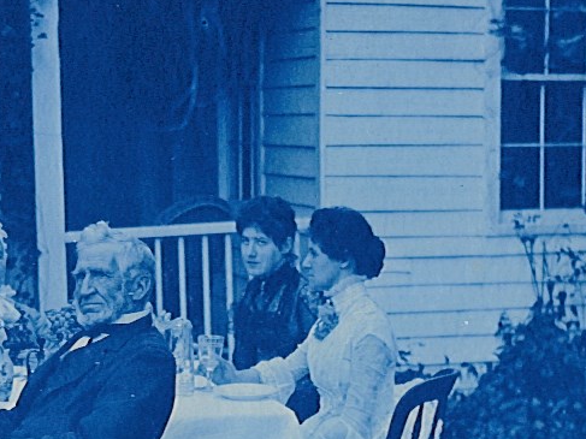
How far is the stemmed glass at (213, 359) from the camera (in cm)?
415.6
